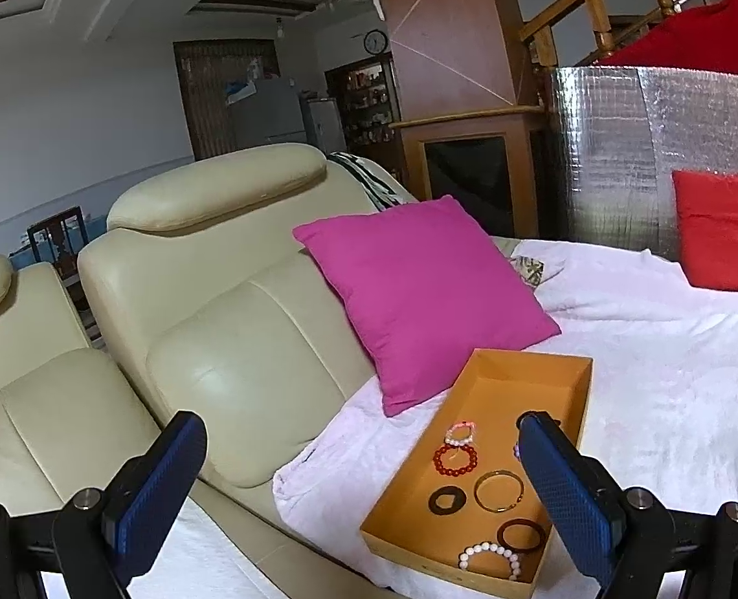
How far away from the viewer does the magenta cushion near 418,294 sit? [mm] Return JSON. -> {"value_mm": 637}
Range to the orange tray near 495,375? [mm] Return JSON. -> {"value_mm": 610}
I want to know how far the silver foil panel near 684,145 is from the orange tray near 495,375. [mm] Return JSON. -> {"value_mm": 952}
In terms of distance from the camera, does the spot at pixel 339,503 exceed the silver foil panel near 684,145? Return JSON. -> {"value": false}
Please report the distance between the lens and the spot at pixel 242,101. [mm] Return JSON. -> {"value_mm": 3734}
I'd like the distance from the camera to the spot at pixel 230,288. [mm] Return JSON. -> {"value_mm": 674}
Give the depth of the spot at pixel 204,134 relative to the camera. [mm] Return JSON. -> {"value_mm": 3652}
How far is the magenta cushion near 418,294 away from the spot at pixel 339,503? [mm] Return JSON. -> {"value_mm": 342}
